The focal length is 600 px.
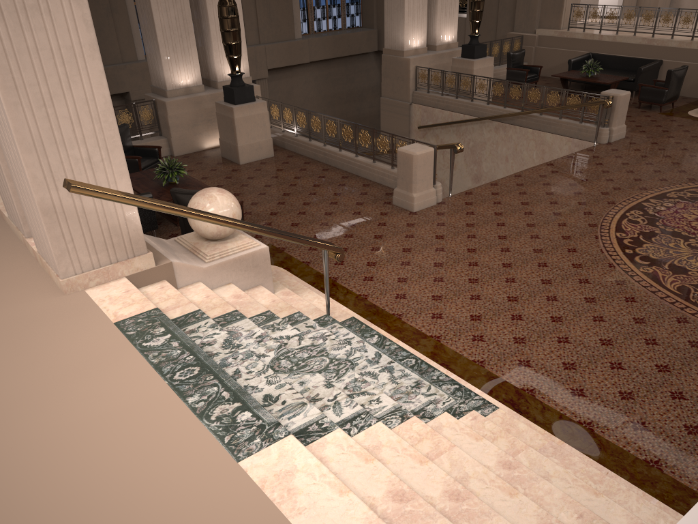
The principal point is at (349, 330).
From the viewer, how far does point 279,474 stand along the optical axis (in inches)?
118

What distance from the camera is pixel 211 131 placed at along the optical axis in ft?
37.2

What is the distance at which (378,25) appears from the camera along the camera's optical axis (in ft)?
68.3

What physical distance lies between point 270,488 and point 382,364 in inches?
83.8

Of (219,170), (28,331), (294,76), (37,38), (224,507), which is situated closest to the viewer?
(224,507)

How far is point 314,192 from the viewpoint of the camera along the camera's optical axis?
9206 mm

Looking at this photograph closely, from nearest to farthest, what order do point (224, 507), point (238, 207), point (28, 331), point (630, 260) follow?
point (224, 507) → point (28, 331) → point (238, 207) → point (630, 260)

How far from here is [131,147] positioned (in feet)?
32.6

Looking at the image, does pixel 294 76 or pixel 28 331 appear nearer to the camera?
pixel 28 331

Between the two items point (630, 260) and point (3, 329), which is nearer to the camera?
point (3, 329)

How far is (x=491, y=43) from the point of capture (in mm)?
15506

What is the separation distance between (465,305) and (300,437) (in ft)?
10.7

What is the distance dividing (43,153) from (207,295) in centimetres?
162

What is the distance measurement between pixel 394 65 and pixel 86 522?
13515 millimetres

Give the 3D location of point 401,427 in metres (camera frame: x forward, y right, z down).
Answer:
(3.82, 0.34, 0.61)

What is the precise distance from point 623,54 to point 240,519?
15.6m

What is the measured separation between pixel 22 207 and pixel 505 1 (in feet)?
52.4

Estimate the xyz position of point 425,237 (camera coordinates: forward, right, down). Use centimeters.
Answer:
(767, 98, -120)

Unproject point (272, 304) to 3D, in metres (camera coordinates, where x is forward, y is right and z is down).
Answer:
(5.46, -0.69, -0.24)

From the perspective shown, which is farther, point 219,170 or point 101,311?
point 219,170

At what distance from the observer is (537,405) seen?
15.9 ft

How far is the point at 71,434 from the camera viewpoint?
3304mm

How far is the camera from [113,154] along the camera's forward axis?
4479 mm
